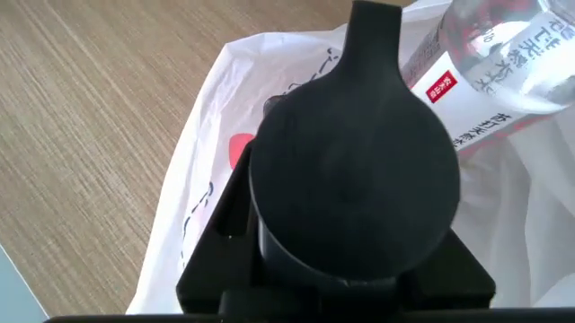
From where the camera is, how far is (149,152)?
23.9cm

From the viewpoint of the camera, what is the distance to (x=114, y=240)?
217 millimetres

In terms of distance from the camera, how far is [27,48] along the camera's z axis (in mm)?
258

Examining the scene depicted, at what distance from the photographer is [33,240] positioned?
0.212m

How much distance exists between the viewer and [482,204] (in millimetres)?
258

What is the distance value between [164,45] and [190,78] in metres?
0.044

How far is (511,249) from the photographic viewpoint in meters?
0.248

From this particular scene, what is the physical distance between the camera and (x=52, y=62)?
0.256m

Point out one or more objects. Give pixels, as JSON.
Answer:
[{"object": "water bottle", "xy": [503, 62]}]

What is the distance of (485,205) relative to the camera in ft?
0.845

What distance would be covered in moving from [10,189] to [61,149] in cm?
4.5

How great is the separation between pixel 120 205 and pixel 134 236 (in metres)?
0.027

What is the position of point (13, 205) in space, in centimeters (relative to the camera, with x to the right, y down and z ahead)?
(-20.8, 3.5, 21.9)

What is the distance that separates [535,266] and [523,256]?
0.012m

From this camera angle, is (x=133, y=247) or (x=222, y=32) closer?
(x=133, y=247)

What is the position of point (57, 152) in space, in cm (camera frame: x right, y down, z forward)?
(-18.6, -0.5, 23.3)
